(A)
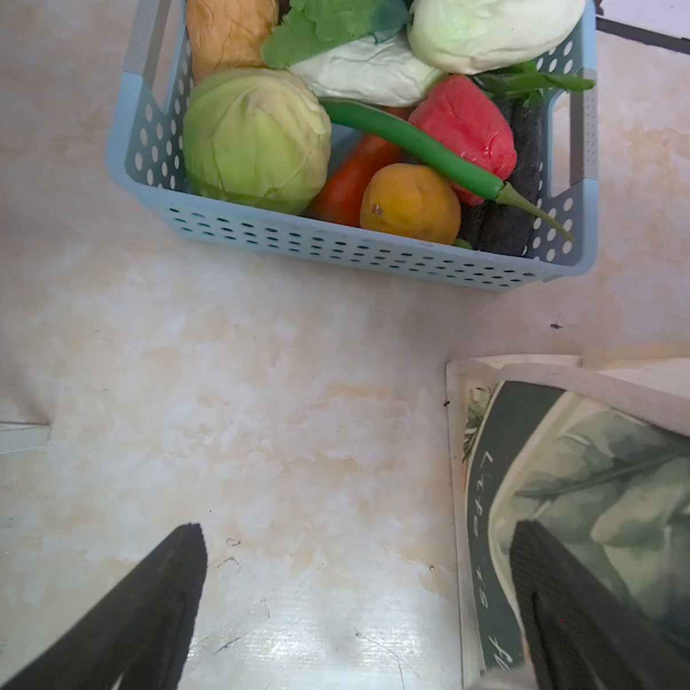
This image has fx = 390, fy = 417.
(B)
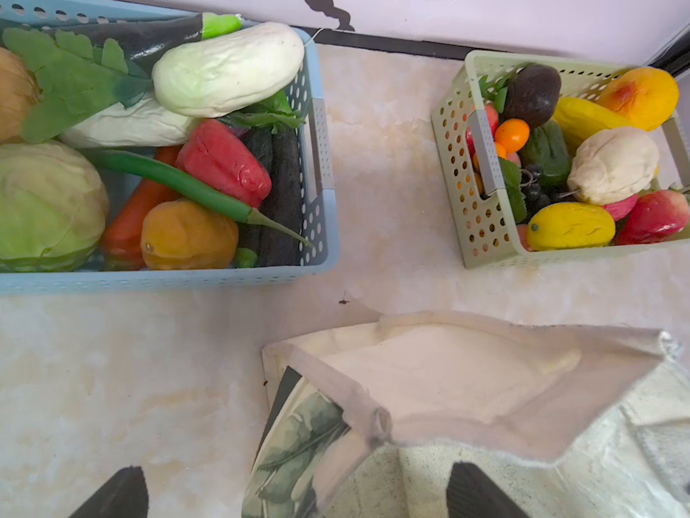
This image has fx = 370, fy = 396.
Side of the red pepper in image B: left.
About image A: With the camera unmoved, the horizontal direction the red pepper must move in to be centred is left.
